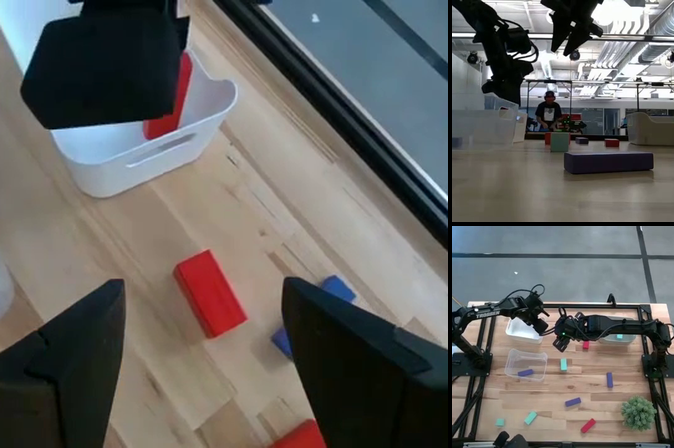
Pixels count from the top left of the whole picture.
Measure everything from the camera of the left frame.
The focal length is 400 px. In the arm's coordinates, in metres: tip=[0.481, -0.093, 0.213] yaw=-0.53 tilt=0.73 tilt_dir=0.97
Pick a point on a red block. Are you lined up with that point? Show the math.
Red block: pixel (209, 295)
Where the gripper would land, going straight down: (166, 349)
Gap right in the picture ≈ 0.030 m
Gap up in the picture ≈ 0.037 m
Picture right, in the arm's axes = (cos(yaw), sin(yaw)) = (cos(-0.53), sin(-0.53)) = (0.863, -0.506)
Picture up, in the arm's axes = (-sin(yaw), cos(yaw)) = (0.506, 0.863)
Move = gap right × picture right + gap up × picture up = 0.030 × (0.863, -0.506) + 0.037 × (0.506, 0.863) = (0.045, 0.017) m
Goal = tip + move = (0.481, -0.093) + (0.045, 0.017) = (0.526, -0.076) m
Distance to move = √(0.045² + 0.017²) = 0.048 m
Lined up (within 0.02 m)? 0.048 ≥ 0.02, so no
